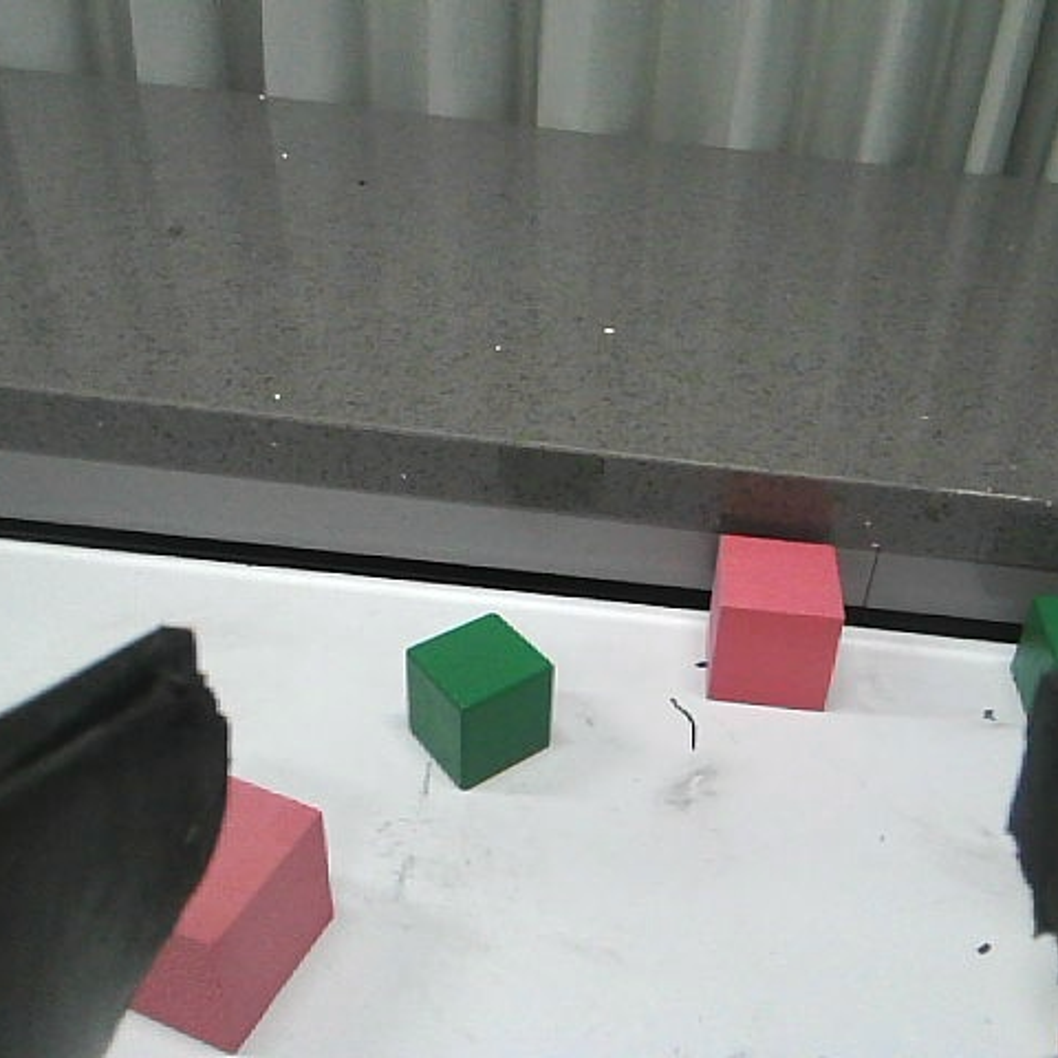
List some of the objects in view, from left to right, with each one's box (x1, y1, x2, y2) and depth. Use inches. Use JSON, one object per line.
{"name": "red block", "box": [132, 778, 333, 1051], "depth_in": 14.4}
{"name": "green block", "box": [406, 615, 553, 789], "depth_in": 18.2}
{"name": "red block", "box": [708, 536, 844, 710], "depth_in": 20.1}

